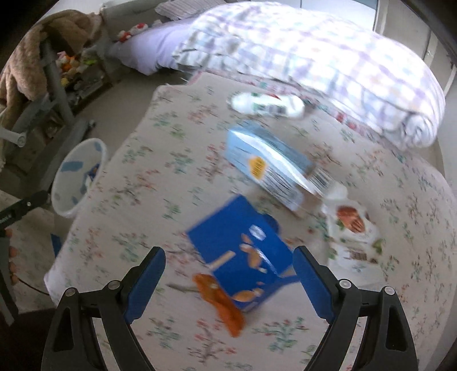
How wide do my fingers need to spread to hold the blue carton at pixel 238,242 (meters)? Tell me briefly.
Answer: The breadth of the blue carton at pixel 238,242 is about 0.069 metres.
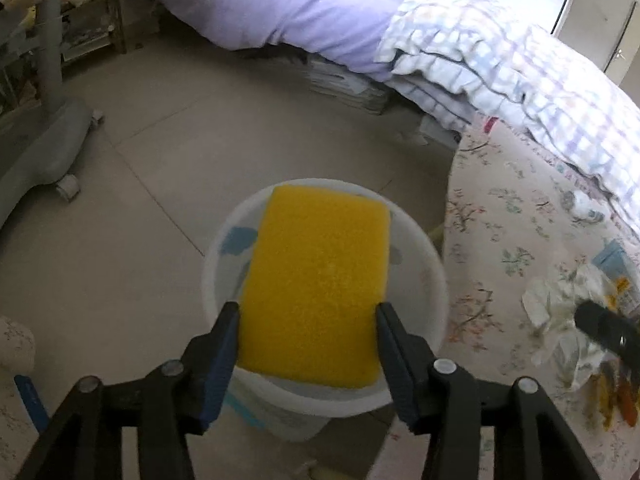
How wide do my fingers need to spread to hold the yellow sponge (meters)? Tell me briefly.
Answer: The breadth of the yellow sponge is about 0.055 metres.
